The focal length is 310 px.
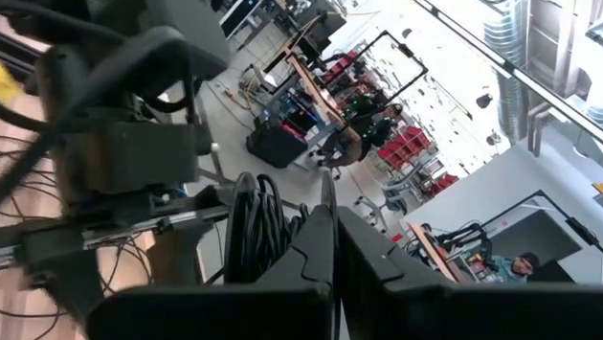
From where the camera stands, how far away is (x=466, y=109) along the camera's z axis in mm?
4569

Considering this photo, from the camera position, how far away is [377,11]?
4241 millimetres

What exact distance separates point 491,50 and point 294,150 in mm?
2477

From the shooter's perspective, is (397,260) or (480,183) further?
(480,183)

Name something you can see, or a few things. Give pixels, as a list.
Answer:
- small coil (251, 222)

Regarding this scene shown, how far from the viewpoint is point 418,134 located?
4.75 m

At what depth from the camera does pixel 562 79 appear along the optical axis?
3.39m

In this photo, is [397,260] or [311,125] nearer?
[397,260]

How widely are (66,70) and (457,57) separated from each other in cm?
499.2

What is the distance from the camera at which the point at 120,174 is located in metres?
0.15

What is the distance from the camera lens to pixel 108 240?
18.9 cm

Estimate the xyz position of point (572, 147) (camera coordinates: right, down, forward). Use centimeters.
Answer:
(345.4, -29.2, 390.1)

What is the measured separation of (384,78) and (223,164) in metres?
2.32

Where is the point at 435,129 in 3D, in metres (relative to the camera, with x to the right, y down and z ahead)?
(2.053, -0.615, 4.705)

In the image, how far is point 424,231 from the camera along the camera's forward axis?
112.97 inches

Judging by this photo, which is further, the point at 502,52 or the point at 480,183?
the point at 480,183

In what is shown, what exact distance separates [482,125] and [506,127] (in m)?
0.32

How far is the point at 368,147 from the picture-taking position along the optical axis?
3.82 m
